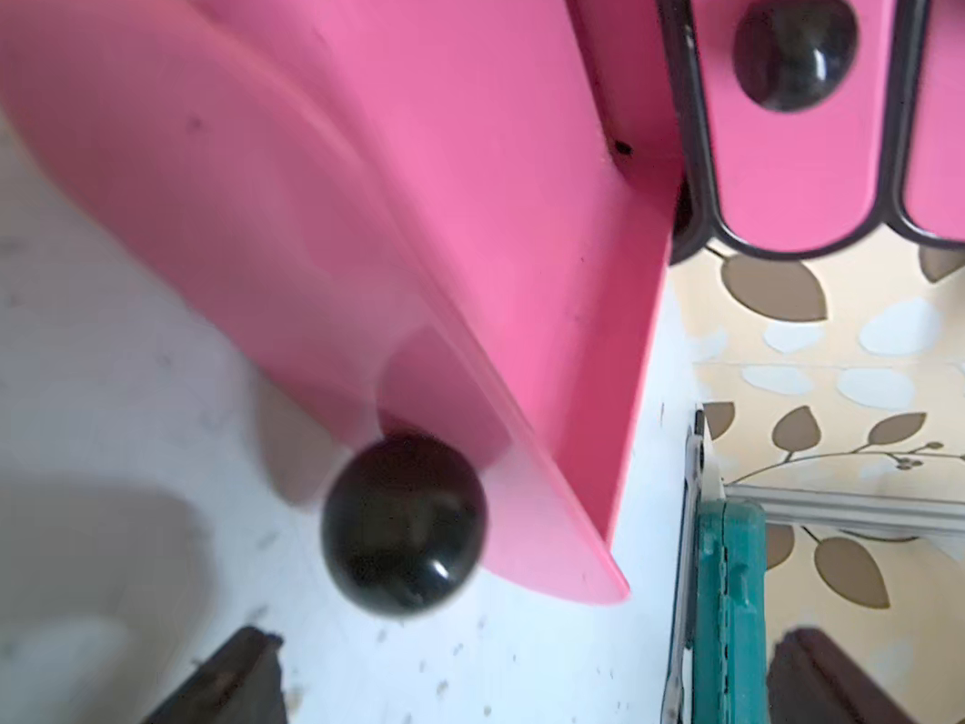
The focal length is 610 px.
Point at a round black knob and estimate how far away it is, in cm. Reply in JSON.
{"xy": [799, 25], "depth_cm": 14.9}
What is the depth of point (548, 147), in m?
0.210
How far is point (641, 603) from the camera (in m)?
0.377
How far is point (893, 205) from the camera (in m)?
0.208
